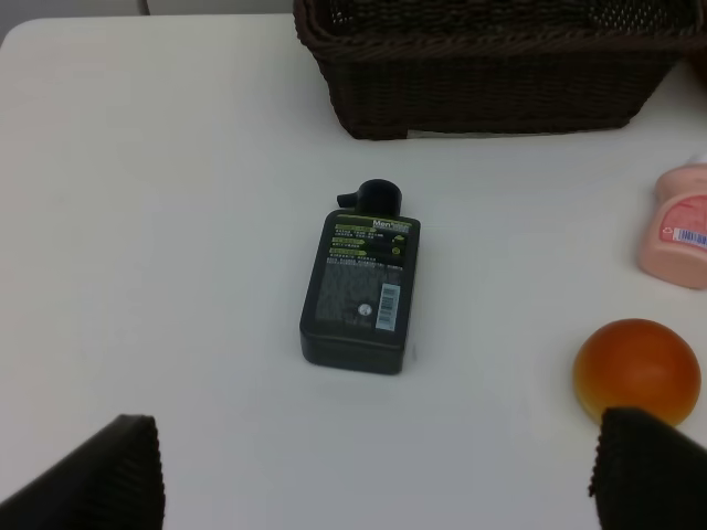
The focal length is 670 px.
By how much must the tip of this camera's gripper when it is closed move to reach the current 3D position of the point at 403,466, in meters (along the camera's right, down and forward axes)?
(0.022, 0.086, 0.258)

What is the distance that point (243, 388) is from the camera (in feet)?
1.338

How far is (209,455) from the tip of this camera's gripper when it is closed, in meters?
0.283

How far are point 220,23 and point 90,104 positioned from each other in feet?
0.487

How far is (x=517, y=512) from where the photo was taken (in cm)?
36.9

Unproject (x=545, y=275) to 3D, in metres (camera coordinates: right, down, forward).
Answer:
(0.128, 0.011, 0.469)

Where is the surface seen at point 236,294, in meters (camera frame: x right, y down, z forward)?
(-0.081, 0.023, 0.450)

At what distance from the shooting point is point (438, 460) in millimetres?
385

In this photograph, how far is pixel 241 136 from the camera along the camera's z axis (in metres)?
0.542

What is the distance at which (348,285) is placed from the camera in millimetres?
414

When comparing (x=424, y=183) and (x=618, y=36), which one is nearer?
(x=618, y=36)

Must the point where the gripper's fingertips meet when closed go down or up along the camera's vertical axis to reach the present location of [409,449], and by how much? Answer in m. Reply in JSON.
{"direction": "down", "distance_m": 0.078}

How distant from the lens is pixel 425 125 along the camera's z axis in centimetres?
52.1

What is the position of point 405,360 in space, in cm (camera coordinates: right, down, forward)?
(2.9, 6.3, 42.4)

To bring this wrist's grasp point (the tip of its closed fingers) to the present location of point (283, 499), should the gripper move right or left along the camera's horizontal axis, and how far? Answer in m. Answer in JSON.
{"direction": "left", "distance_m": 0.044}

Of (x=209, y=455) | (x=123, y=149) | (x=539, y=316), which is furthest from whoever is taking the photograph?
(x=123, y=149)

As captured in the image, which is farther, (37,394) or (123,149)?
(123,149)

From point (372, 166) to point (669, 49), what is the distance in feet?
0.711

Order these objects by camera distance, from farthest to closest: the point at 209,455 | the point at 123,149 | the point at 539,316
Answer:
1. the point at 123,149
2. the point at 539,316
3. the point at 209,455

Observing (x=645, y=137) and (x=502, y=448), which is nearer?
(x=502, y=448)

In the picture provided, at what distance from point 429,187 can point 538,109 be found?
0.322 feet

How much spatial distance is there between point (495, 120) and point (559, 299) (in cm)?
15.0

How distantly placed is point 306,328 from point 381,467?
0.291 feet

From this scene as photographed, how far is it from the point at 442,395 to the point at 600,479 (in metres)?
0.291

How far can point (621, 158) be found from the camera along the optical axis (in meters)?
0.539

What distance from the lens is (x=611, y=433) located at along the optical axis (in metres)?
0.117

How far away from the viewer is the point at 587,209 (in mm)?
506
